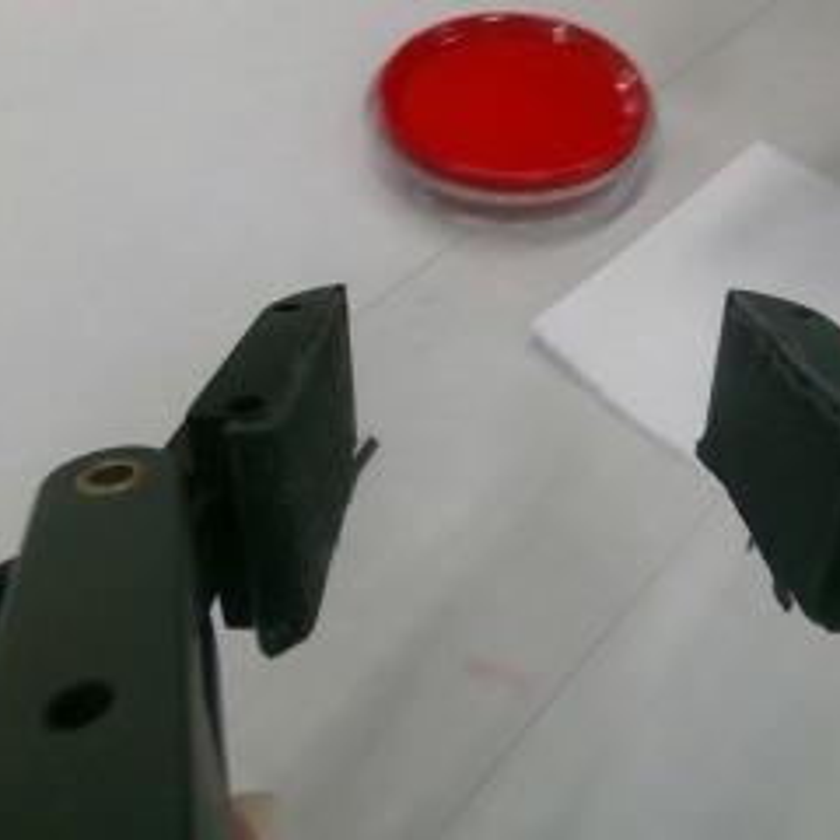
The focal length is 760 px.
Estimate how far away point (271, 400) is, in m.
0.081
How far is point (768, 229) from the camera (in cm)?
20.1
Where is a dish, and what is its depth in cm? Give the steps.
Pixel: (512, 103)
Opposite edges: (376, 112), (652, 112)
Size in pixels = 652 - 376 = 276 px
Actual size: about 7.4 cm
Depth = focal length * actual size / size in pixels = 760 * 7.4 / 276 = 20.4 cm
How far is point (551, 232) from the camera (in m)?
0.199
